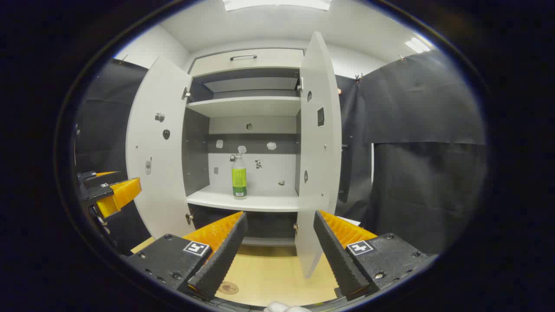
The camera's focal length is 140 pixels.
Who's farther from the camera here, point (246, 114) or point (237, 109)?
Point (246, 114)

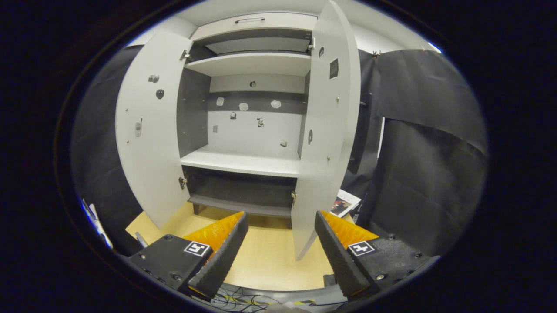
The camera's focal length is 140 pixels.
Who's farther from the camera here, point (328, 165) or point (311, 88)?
Point (311, 88)

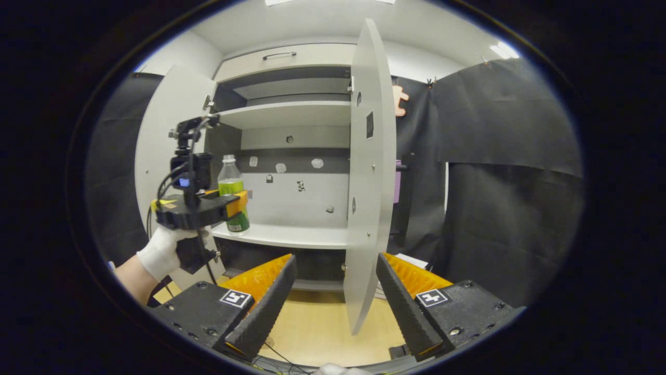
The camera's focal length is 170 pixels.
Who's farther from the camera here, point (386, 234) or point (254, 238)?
Point (254, 238)

